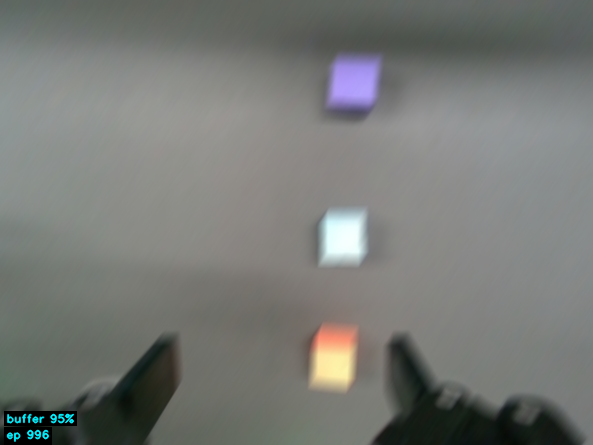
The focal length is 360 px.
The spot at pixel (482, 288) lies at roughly 548 mm from the camera.
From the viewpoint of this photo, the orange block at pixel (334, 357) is 532 mm away.
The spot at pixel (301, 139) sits 561 mm from the camera.
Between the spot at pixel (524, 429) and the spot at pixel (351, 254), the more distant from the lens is the spot at pixel (351, 254).
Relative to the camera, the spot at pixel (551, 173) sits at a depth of 513 mm.
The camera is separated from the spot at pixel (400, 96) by 531 mm.
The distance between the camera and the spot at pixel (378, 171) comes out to 550 mm.
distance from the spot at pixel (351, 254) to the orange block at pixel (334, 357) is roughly 155 mm
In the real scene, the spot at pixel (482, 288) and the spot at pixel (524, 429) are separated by 513 mm, point to point.
